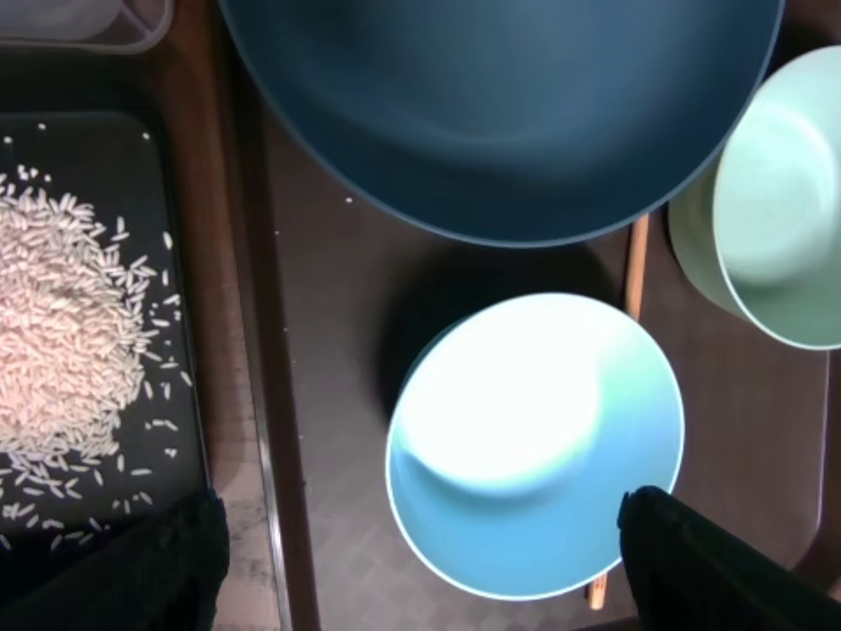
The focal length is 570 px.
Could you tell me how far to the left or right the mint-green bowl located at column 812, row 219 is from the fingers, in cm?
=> right 18.9
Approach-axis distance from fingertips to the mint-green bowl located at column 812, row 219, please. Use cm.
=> 19.5
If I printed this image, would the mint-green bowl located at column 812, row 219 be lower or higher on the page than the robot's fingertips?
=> higher
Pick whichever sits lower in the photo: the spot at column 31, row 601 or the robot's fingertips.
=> the spot at column 31, row 601
